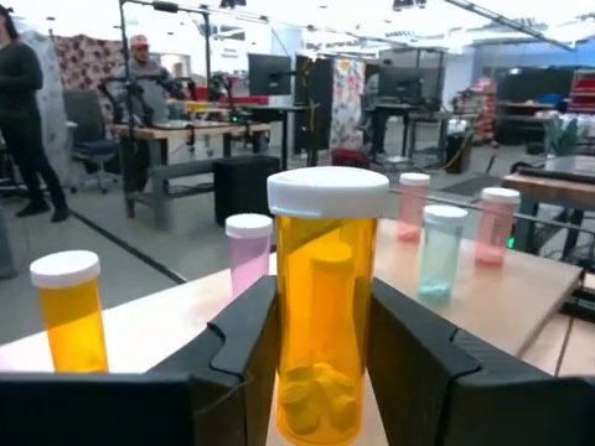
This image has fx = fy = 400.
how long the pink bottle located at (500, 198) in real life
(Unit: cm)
6.3 cm
